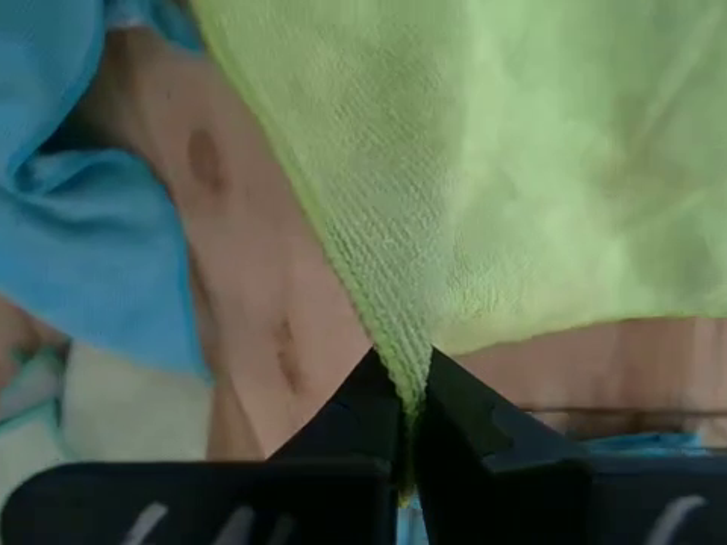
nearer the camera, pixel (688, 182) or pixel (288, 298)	pixel (688, 182)
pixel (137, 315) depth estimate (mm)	260
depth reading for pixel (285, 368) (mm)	297
